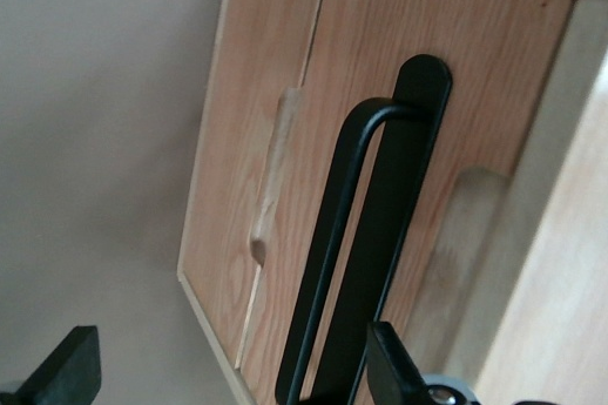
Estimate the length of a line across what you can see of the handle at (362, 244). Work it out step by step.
Physical span ≈ 3.9 cm
Edges: (314, 229), (398, 255)
Span in the image = √((398 - 314)² + (255 - 229)²) = 88 px
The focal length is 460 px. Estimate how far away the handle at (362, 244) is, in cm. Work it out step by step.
Distance = focal length · physical span / span in the image = 460 · 3.9 / 88 = 20.4 cm
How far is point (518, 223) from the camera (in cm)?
15.7
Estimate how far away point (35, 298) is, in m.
0.423
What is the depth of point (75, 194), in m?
0.406
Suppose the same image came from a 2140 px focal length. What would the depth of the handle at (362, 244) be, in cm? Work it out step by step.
Distance = focal length · physical span / span in the image = 2140 · 3.9 / 88 = 94.8 cm
